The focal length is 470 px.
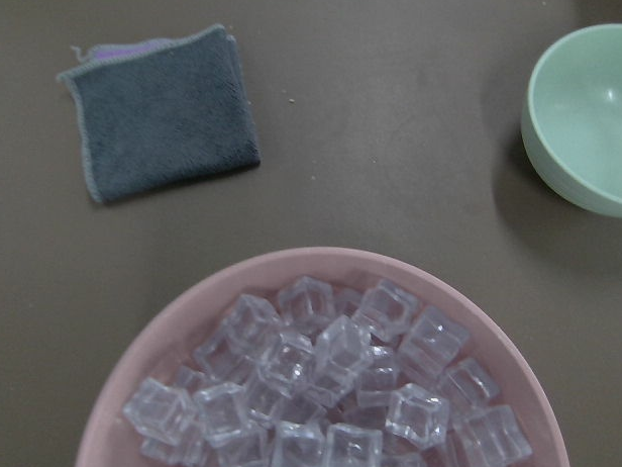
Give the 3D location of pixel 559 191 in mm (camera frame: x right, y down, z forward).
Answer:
(158, -27, 295)

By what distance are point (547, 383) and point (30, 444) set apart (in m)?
0.320

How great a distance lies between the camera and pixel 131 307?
1.019 ft

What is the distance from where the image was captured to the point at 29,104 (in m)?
0.364

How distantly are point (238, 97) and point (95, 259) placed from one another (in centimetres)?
15.4

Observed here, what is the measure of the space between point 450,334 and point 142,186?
230 millimetres

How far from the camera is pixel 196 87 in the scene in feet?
1.161

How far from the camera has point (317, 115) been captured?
13.95 inches

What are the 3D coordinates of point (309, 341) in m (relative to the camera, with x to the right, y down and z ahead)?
(-0.001, 0.055, 0.237)

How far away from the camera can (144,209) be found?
0.333 meters

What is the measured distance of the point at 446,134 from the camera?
1.135ft

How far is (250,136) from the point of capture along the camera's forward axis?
33.5 cm

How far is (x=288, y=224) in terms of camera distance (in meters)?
0.326

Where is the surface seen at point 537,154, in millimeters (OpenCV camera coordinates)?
(142, -50, 291)

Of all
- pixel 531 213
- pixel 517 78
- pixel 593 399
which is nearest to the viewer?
pixel 593 399

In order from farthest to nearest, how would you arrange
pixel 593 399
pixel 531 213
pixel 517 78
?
pixel 517 78 → pixel 531 213 → pixel 593 399

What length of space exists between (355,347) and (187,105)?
0.733ft

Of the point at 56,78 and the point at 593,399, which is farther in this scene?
the point at 56,78

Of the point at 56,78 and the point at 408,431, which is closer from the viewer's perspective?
the point at 408,431

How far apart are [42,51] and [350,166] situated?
0.270m

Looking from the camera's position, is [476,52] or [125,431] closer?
[125,431]

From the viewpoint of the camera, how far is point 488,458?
0.209m

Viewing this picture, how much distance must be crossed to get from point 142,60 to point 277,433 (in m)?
0.291
